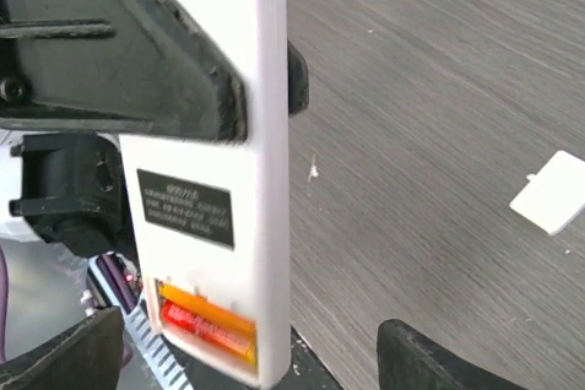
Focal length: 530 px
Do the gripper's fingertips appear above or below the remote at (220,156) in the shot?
below
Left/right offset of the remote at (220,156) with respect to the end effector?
left: 0.6cm
